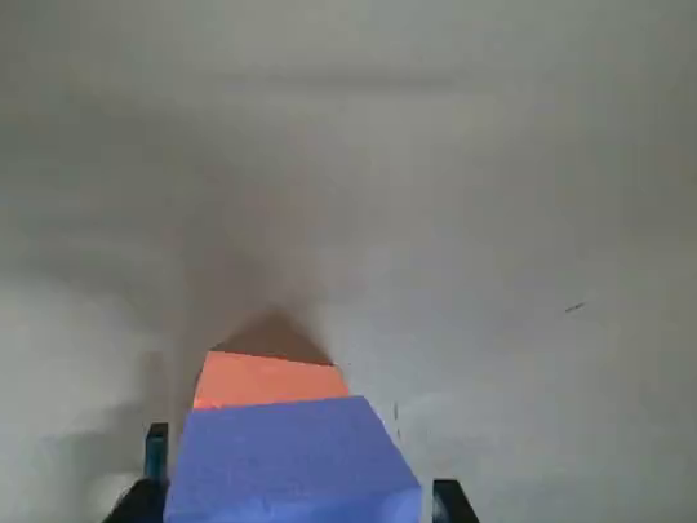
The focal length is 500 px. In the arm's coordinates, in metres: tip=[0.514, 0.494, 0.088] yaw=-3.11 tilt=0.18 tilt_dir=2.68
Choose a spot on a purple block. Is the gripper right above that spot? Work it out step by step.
Purple block: at (288, 484)
Where the gripper would land: (302, 487)
Offset right in the image ≈ -0.005 m
Offset up in the image ≈ 0.021 m
Image right, in the arm's axes = (cos(yaw), sin(yaw)) = (cos(-3.11), sin(-3.11)) = (-1.000, -0.032)
Image up, in the arm's axes = (-sin(yaw), cos(yaw)) = (0.032, -1.000)
Move = offset right × image right + offset up × image up = -0.005 × (-1.000, -0.032) + 0.021 × (0.032, -1.000) = (0.006, -0.021) m
Goal = tip + move = (0.514, 0.494) + (0.006, -0.021) = (0.520, 0.473) m
Distance to move = √(0.006² + (-0.021)²) = 0.022 m
Lined up (within 0.02 m)? 0.022 ≥ 0.02, so no
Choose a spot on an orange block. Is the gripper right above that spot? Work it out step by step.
Orange block: at (267, 380)
Where the gripper would land: (302, 487)
Offset right in the image ≈ -0.007 m
Offset up in the image ≈ 0.017 m
Image right, in the arm's axes = (cos(yaw), sin(yaw)) = (cos(-3.11), sin(-3.11)) = (-1.000, -0.032)
Image up, in the arm's axes = (-sin(yaw), cos(yaw)) = (0.032, -1.000)
Move = offset right × image right + offset up × image up = -0.007 × (-1.000, -0.032) + 0.017 × (0.032, -1.000) = (0.008, -0.017) m
Goal = tip + move = (0.514, 0.494) + (0.008, -0.017) = (0.522, 0.477) m
Distance to move = √(0.008² + (-0.017)²) = 0.019 m
Lined up (within 0.02 m)? 0.019 < 0.02, so yes
